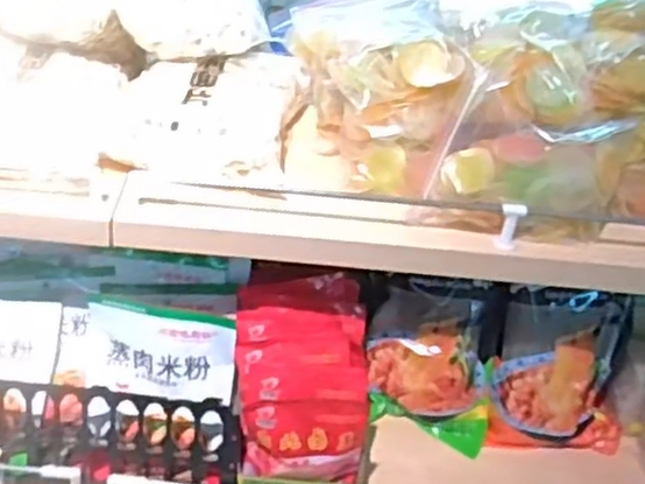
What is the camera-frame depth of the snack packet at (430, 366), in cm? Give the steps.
Opposite edges: (469, 280), (469, 458)
Actual size across the view: about 18.6 cm
Size in pixels = 458 - 280 = 178 px
Focal length: about 780 px
Distance = focal length * actual size / size in pixels = 780 * 18.6 / 178 = 81.5 cm
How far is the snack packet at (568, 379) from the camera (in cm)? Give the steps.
Opposite edges: (559, 288), (559, 447)
Actual size across the view: about 16.3 cm
Size in pixels = 447 - 288 = 159 px
Distance = focal length * actual size / size in pixels = 780 * 16.3 / 159 = 80.0 cm
